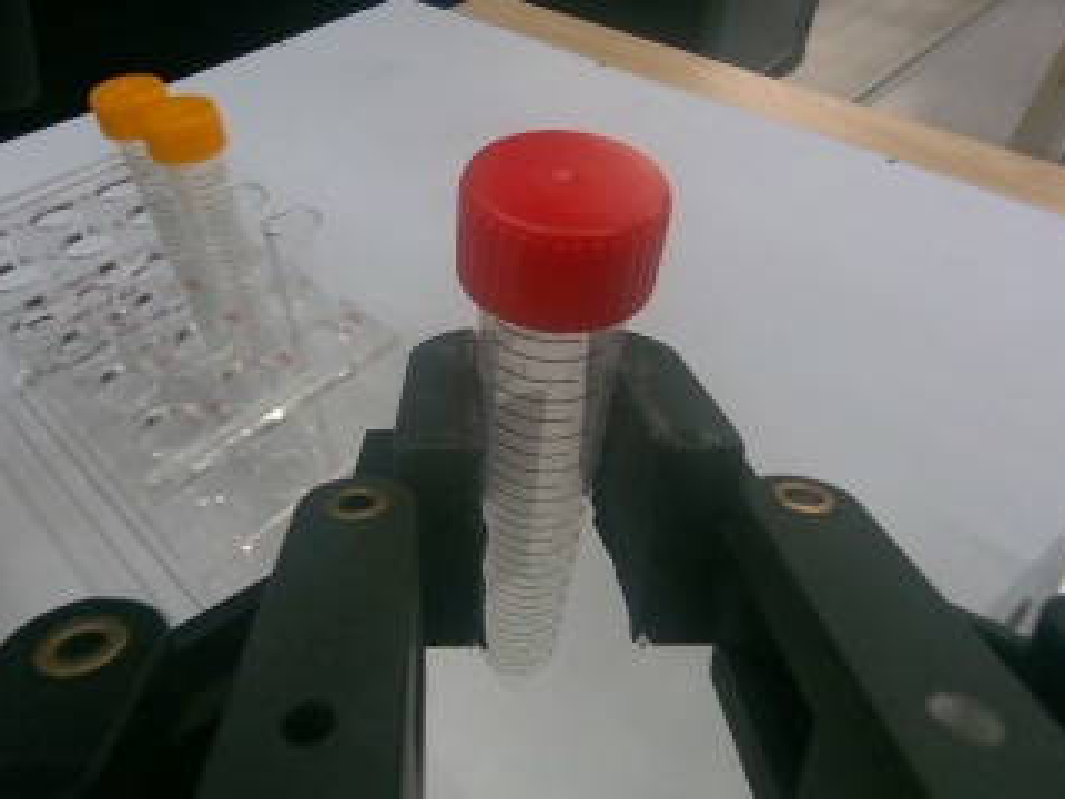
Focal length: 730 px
To grasp the orange cap at (184, 131), the gripper must open about 2.0 centimetres.
Checking the red cap at (567, 198) against the orange cap at (184, 131), the one with less depth is the red cap.
